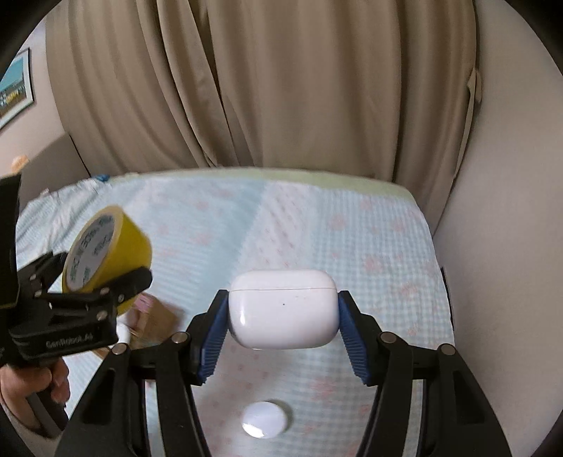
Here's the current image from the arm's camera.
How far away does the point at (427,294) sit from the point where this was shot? 370 millimeters
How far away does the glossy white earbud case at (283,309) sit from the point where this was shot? 100 millimeters
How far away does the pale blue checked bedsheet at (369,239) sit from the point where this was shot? 481 millimeters
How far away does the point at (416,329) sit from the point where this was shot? 325 millimeters
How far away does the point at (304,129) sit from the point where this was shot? 617 millimeters
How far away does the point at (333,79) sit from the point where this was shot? 475 millimeters
